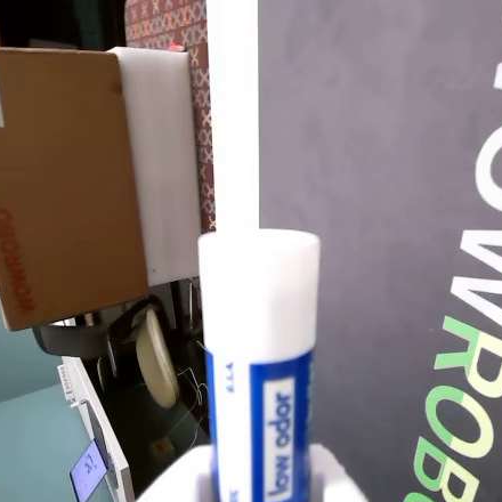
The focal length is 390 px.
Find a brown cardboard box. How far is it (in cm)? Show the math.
Location: (35, 114)
Edges: (21, 50), (93, 308)
Apparent span = sqrt((93 - 21)^2 + (308 - 50)^2) = 268 px
True span ≈ 40.9 cm
Distance from the camera = focal length * true span / apparent span = 390 * 40.9 / 268 = 59.5 cm
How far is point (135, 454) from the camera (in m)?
2.467
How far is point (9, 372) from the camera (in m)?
2.859
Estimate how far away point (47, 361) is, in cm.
299.7
